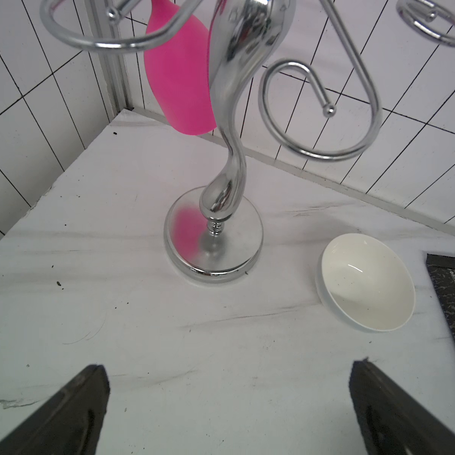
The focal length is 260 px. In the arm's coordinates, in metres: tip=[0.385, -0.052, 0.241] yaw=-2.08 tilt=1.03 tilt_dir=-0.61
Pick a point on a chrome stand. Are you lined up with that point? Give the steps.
Chrome stand: at (213, 240)
Spot straight below the gripper: (190, 388)
Gap right in the picture ≈ 0.022 m
Gap up in the picture ≈ 0.172 m
Picture right, in the arm's axes = (cos(yaw), sin(yaw)) = (cos(-2.08), sin(-2.08)) = (-0.487, -0.873)
Picture up, in the arm's axes = (-sin(yaw), cos(yaw)) = (0.873, -0.487)
Move = gap right * picture right + gap up * picture up = 0.022 * (-0.487, -0.873) + 0.172 * (0.873, -0.487) = (0.139, -0.103) m
New position = tip + move = (0.385, -0.052) + (0.139, -0.103) = (0.524, -0.155) m
Distance to move = sqrt(0.139^2 + (-0.103)^2) = 0.173 m
Lined up (within 0.02 m)? 0.173 >= 0.02, so no
